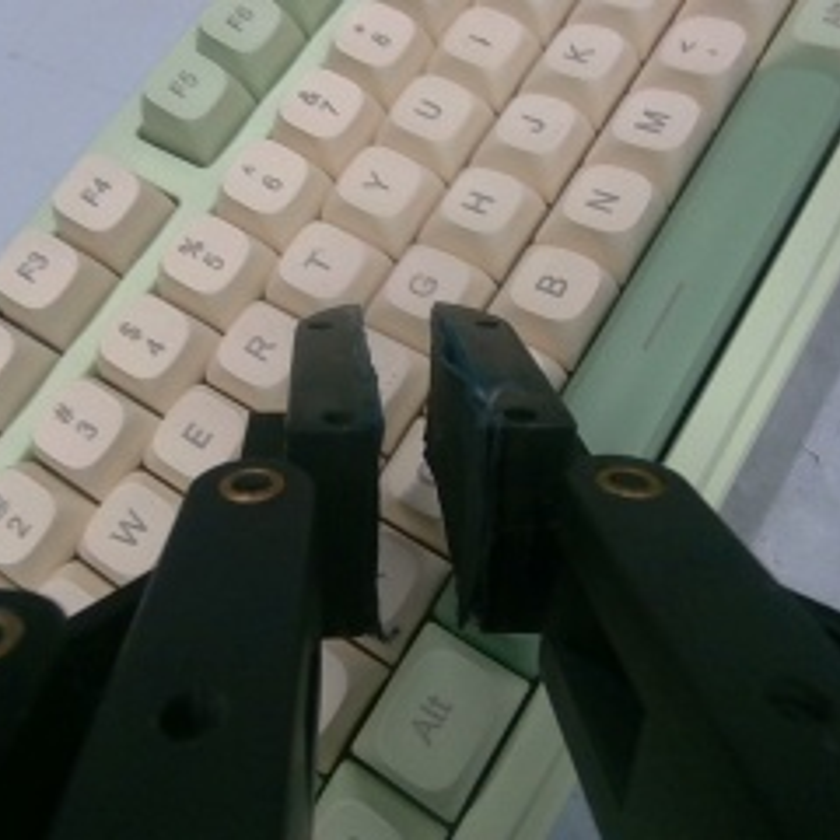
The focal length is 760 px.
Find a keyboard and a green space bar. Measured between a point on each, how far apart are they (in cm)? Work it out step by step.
Keyboard: at (596, 166), depth ≈ 13.8 cm
Green space bar: at (652, 351), depth ≈ 12.0 cm
Difference across the image ≈ 3.5 cm
Depth difference = 13.8 - 12.0 = 1.8 cm
Distance = √(difference across the image² + depth difference²) = √(3.5² + 1.8²) = 3.9 cm
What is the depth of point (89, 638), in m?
0.066
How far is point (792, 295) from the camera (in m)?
0.127
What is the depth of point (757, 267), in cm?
12.7
